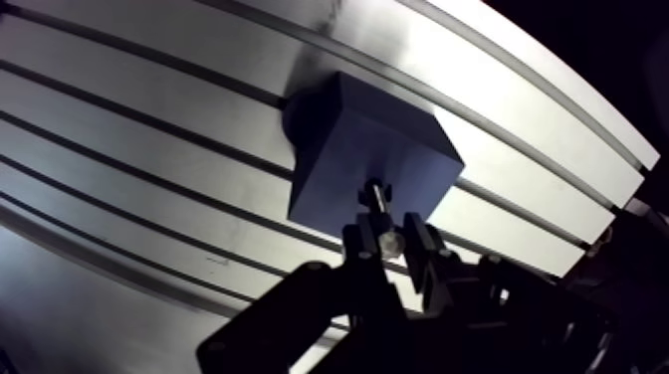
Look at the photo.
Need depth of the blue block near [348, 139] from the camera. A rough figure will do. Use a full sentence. Seen from the camera, the blue block near [348, 139] lies at a depth of 19 centimetres.
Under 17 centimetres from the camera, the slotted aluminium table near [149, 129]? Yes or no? no
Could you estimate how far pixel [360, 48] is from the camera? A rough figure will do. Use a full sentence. Pixel [360, 48] sits 23 centimetres from the camera.
